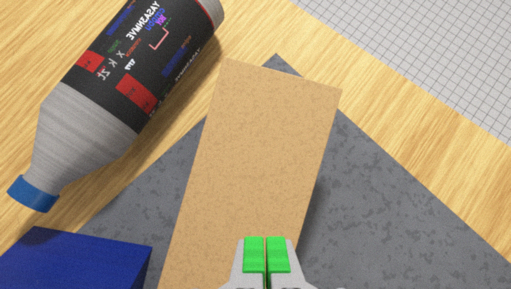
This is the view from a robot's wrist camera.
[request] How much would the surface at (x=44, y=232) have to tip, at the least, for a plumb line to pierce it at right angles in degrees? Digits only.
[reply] 50
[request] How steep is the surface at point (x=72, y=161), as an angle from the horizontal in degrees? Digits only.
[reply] 53
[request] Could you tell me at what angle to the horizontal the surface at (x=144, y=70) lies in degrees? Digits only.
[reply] 43
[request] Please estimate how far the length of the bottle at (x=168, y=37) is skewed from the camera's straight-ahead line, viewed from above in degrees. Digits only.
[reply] 32
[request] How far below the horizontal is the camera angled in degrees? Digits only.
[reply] 75
